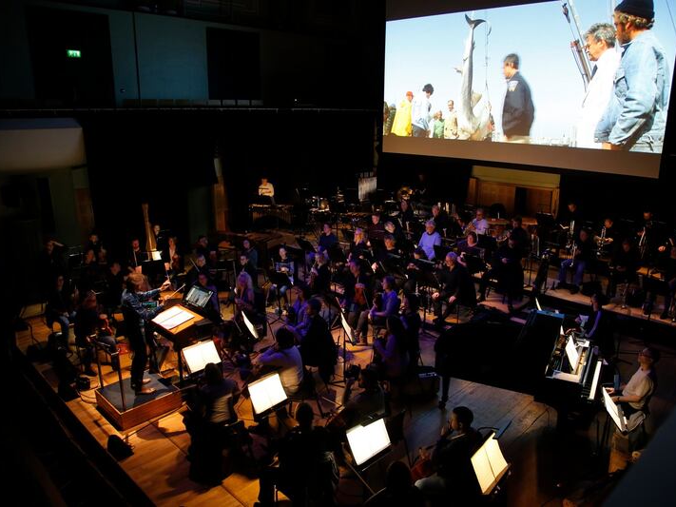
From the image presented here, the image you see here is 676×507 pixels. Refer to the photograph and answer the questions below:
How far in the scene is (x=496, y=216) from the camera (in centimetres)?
1577

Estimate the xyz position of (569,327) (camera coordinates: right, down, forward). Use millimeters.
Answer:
(3271, 1046, 7230)

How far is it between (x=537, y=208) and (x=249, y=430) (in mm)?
14265

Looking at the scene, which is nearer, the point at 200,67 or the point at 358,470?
the point at 358,470

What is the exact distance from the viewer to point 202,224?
16.2 m

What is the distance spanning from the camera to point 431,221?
1110cm

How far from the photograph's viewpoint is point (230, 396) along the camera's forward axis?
5.93 m

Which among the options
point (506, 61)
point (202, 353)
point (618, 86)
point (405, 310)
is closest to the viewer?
point (202, 353)

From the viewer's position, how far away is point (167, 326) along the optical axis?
24.8ft

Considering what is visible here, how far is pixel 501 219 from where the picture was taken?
599 inches

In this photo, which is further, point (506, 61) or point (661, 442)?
point (506, 61)

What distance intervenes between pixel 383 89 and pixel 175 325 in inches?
533

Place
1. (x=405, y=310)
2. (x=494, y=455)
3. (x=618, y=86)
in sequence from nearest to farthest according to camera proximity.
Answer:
1. (x=494, y=455)
2. (x=405, y=310)
3. (x=618, y=86)

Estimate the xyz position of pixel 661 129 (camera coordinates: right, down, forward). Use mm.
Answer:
(7127, -2725, 11245)

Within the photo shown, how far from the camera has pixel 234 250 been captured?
14215mm

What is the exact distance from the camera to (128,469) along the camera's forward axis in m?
6.23

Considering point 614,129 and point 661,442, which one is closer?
point 661,442

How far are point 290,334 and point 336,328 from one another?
3.50m

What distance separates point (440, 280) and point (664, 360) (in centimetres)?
398

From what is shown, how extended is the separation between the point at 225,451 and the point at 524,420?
3.93m

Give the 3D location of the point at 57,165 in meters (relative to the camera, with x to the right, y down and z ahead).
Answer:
(-6.29, -1.96, 11.89)

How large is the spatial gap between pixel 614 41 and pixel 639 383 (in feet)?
29.0

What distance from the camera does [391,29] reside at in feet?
56.2
